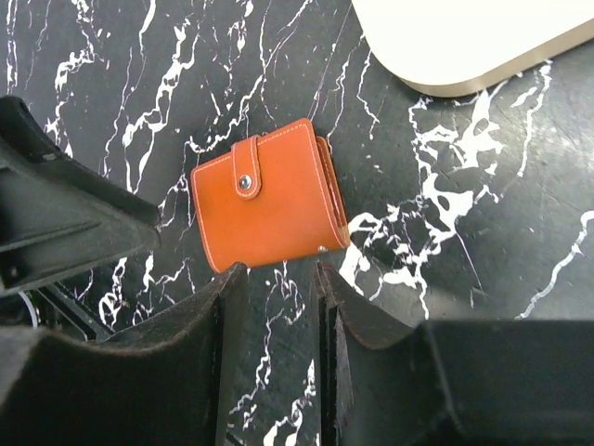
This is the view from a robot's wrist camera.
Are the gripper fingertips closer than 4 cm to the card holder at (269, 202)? No
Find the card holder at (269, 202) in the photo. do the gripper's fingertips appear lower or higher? Lower
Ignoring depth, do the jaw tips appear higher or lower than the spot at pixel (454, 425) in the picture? Higher
